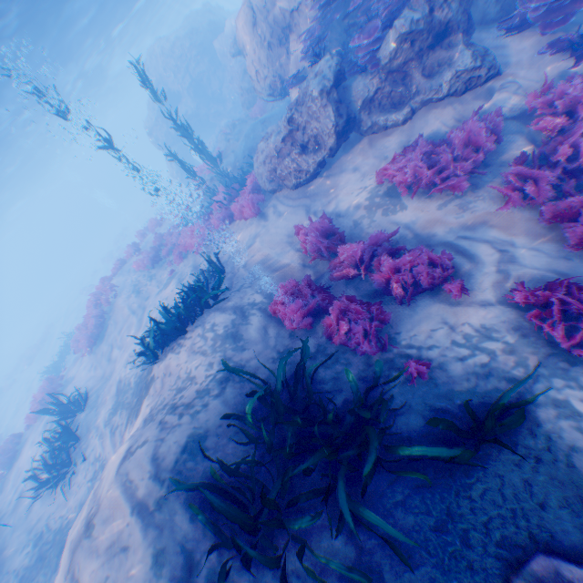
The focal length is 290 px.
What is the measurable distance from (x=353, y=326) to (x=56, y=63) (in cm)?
2901

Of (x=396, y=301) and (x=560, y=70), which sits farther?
(x=560, y=70)

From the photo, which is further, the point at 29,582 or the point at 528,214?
the point at 29,582

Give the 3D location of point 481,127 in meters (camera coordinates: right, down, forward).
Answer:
(3.70, -3.19, 5.68)

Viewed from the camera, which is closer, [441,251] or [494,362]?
[494,362]

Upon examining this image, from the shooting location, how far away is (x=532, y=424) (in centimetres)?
325

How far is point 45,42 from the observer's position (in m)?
17.3

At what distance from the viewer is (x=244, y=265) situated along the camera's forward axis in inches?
340

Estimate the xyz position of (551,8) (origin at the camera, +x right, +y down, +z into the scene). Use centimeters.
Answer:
(553, -602, 620)

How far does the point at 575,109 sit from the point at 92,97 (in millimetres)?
45893

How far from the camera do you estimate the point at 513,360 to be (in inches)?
146

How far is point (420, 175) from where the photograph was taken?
6336mm

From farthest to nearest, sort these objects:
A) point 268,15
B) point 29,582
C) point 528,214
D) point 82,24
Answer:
1. point 82,24
2. point 268,15
3. point 29,582
4. point 528,214

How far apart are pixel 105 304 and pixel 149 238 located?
576 cm

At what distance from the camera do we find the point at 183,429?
4.56 m

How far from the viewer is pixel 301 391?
15.3ft

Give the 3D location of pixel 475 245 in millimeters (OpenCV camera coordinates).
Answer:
(3293, -821, 5203)

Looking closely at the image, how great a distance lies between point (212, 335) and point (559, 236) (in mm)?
6712

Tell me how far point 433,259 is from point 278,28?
1205 cm

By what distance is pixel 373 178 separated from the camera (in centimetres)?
774

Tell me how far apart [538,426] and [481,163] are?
5335 millimetres

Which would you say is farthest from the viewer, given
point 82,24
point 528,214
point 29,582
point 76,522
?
point 82,24

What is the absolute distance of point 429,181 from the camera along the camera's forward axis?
20.2 ft
